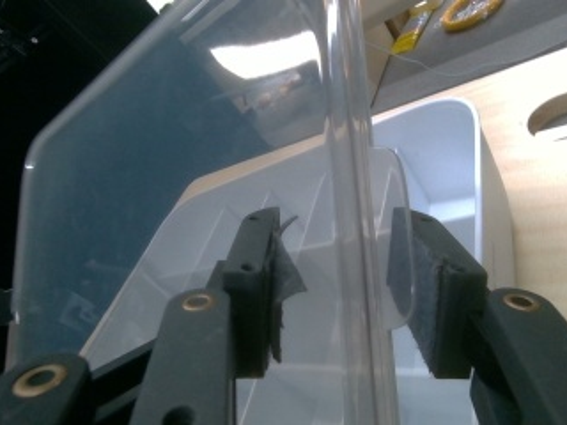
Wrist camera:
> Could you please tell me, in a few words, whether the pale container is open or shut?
Partly open
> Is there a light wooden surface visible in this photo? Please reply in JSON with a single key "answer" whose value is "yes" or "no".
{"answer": "yes"}
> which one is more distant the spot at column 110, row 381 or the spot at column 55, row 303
the spot at column 55, row 303
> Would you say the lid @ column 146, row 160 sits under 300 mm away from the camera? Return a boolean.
true
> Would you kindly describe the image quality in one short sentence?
The image is somewhat soft and grainy, with a bright glare near the top.
